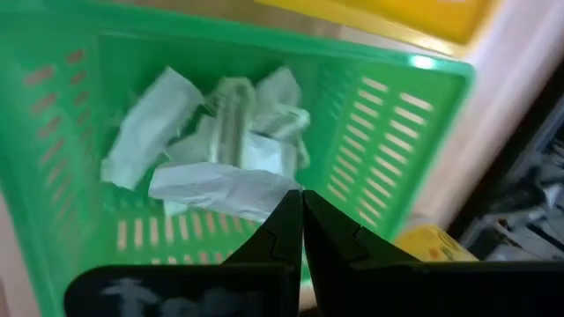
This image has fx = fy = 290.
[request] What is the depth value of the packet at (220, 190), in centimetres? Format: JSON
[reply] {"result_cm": 11.3}
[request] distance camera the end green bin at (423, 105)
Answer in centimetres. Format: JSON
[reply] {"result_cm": 12.9}
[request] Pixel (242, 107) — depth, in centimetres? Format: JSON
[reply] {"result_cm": 13.0}
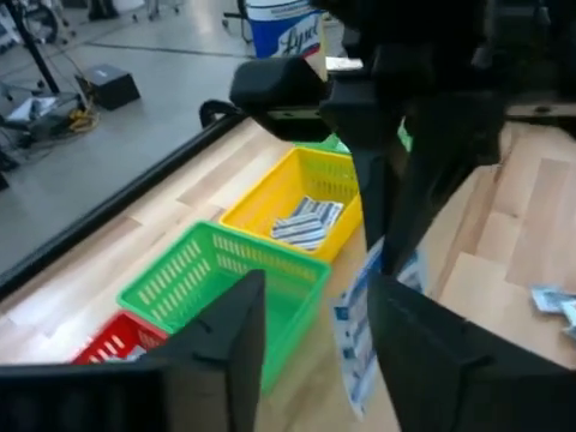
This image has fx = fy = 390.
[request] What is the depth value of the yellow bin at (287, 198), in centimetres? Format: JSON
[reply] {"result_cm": 46.3}
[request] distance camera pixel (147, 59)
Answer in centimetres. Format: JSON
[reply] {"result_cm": 388.3}
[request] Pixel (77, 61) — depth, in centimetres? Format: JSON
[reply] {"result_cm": 390.6}
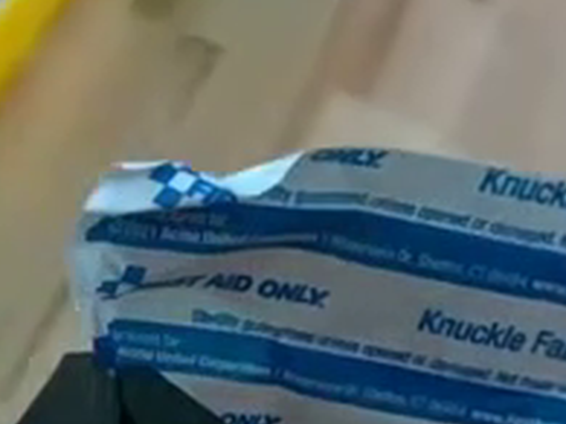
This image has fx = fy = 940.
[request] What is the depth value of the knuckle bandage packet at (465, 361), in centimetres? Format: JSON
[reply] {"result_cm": 11.9}
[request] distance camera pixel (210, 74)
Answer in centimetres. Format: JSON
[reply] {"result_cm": 35.9}
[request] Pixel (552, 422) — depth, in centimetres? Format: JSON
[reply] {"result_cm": 12.2}
